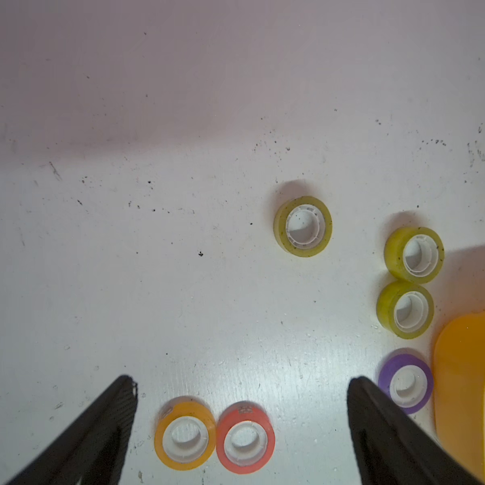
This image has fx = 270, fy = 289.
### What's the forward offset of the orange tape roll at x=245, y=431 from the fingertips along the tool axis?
8.7 cm

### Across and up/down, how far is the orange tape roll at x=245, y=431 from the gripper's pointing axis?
right 0.6 cm, down 17.5 cm

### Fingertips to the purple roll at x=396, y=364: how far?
23.2 cm

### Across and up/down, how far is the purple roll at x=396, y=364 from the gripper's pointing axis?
right 15.1 cm, down 13.0 cm

